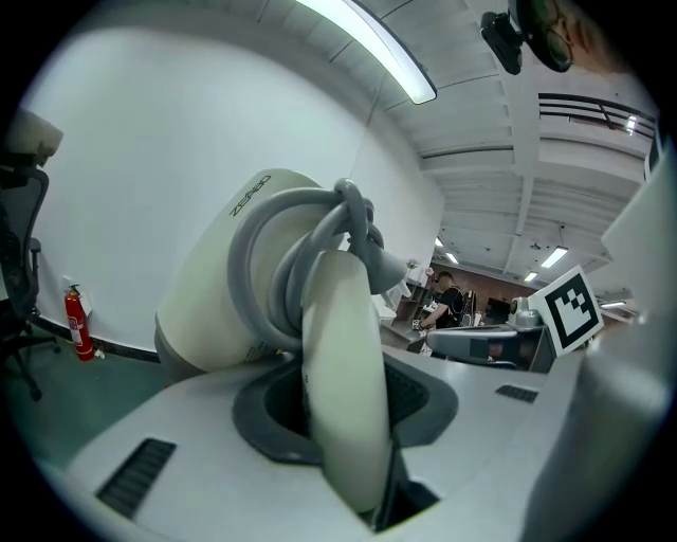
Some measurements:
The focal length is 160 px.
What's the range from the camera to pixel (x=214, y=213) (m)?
0.673
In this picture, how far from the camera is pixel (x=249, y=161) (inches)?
27.7
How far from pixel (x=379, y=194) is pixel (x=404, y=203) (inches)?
17.2
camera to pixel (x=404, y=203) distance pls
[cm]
160.9
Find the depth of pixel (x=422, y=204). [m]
1.842
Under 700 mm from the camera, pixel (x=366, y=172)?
No.
